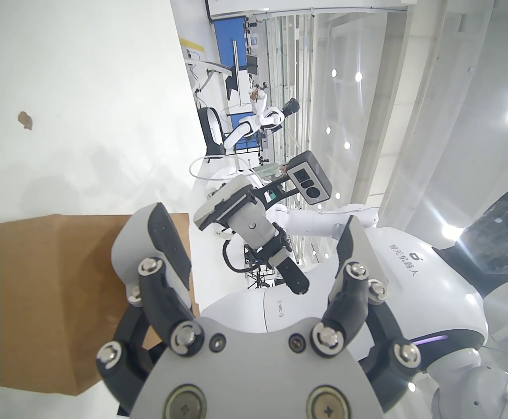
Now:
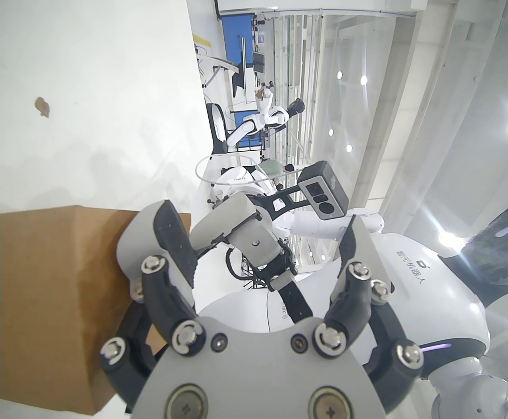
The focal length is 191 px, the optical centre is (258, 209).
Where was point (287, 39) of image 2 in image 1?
[280, 40]
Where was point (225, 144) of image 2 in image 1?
[222, 147]
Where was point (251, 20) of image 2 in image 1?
[243, 22]
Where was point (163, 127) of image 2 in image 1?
[152, 133]
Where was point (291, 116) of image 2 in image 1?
[286, 116]
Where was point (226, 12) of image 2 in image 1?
[218, 16]
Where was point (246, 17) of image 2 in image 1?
[238, 20]
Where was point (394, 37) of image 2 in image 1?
[386, 33]
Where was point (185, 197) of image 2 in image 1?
[180, 198]
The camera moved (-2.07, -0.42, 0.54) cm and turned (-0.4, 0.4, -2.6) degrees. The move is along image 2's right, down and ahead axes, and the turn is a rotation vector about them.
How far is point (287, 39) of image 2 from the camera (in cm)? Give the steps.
Match in image 1: (280, 40)
Lens distortion: too large to triangulate
Estimated depth ≈ 525.9 cm
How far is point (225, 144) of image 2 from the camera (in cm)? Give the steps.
Match in image 1: (222, 147)
Lens distortion: small
Corrected for the turn = (222, 147) rotated by (0.4, -0.4, 2.6) degrees = (223, 144)
Parallax in x = 223 - 225 = -2 px, too small to triangulate
Estimated depth ≈ 275.7 cm
